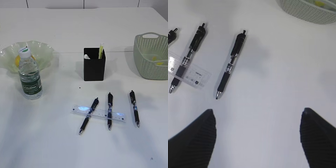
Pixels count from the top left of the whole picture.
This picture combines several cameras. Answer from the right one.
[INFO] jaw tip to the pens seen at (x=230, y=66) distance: 9 inches
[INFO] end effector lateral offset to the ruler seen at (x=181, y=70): left by 5 inches
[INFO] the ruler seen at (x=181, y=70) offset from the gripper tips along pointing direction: 8 inches
